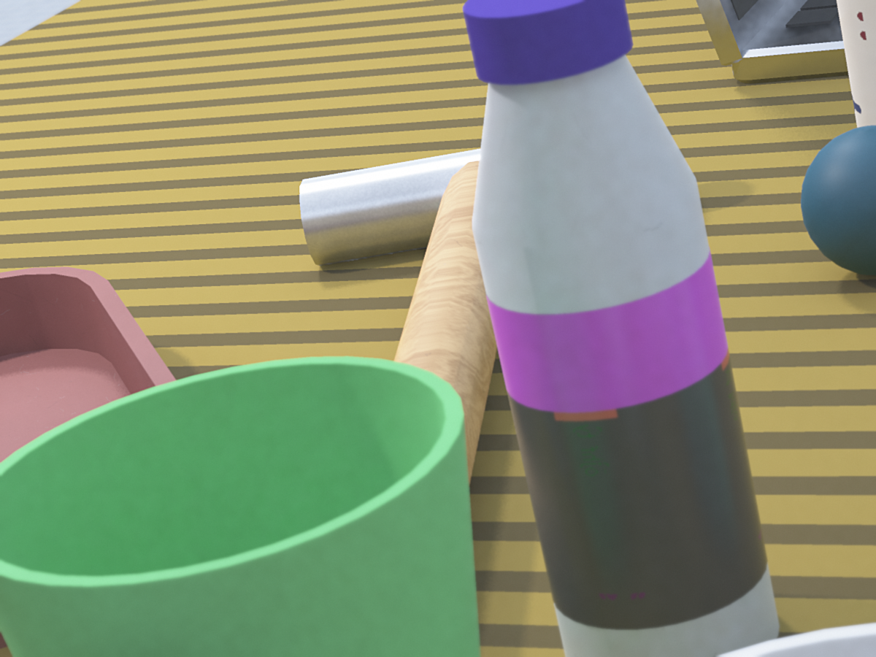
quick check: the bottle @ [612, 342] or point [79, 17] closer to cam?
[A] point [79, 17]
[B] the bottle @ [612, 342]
[B]
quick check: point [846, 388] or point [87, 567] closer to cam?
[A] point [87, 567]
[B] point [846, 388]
[A]
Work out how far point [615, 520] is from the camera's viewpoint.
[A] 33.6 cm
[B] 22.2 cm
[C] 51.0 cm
[C]
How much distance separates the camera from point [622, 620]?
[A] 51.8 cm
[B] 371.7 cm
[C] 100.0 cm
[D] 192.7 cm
[A]
